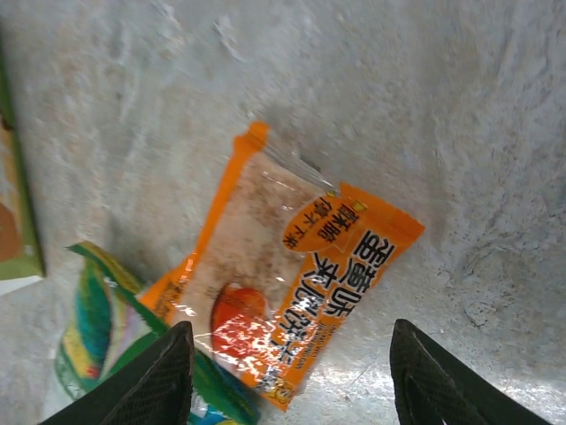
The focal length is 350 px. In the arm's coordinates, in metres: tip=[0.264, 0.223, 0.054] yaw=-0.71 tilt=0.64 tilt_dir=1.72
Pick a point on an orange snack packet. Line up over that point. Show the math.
Orange snack packet: at (294, 247)
Where the gripper would land: (337, 306)
Offset right in the image ≈ -0.015 m
Offset up in the image ≈ 0.020 m
Image right, in the arm's axes = (cos(yaw), sin(yaw)) = (cos(-0.71), sin(-0.71)) = (0.758, -0.652)
Image up, in the arm's axes = (-sin(yaw), cos(yaw)) = (0.652, 0.758)
Move = offset right * image right + offset up * image up = -0.015 * (0.758, -0.652) + 0.020 * (0.652, 0.758) = (0.002, 0.025) m
Goal = tip + move = (0.264, 0.223) + (0.002, 0.025) = (0.266, 0.248) m
Length of the move = sqrt(0.002^2 + 0.025^2) = 0.025 m
Lined up before moving (within 0.02 m)? 0.025 >= 0.02, so no
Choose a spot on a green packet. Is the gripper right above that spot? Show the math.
Green packet: at (110, 328)
Where the gripper would land: (337, 306)
Offset right in the image ≈ -0.112 m
Offset up in the image ≈ -0.025 m
Image right, in the arm's axes = (cos(yaw), sin(yaw)) = (cos(-0.71), sin(-0.71)) = (0.758, -0.652)
Image up, in the arm's axes = (-sin(yaw), cos(yaw)) = (0.652, 0.758)
Move = offset right * image right + offset up * image up = -0.112 * (0.758, -0.652) + (-0.025) * (0.652, 0.758) = (-0.101, 0.054) m
Goal = tip + move = (0.264, 0.223) + (-0.101, 0.054) = (0.163, 0.277) m
Length of the move = sqrt((-0.101)^2 + 0.054^2) = 0.115 m
Lined up (within 0.02 m)? 0.115 >= 0.02, so no
